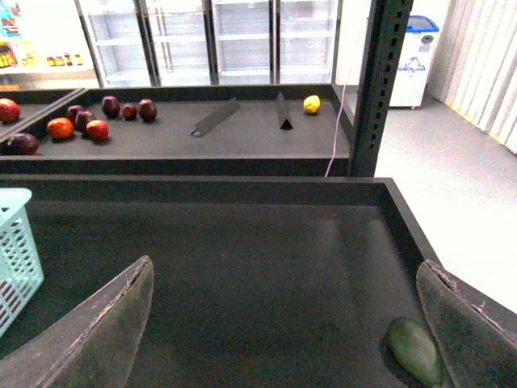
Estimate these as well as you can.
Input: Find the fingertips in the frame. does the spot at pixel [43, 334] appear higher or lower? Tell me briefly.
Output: In the frame, the spot at pixel [43, 334] appears lower than the fingertips.
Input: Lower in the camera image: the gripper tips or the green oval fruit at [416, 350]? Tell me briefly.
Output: In the camera image, the green oval fruit at [416, 350] appears lower than the gripper tips.
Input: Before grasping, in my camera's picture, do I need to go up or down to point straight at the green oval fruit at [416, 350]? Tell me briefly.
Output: The answer is down.
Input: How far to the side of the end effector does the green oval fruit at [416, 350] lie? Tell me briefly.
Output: From here, 211mm to the right.
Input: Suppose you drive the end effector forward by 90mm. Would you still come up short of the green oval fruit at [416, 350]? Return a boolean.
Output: True
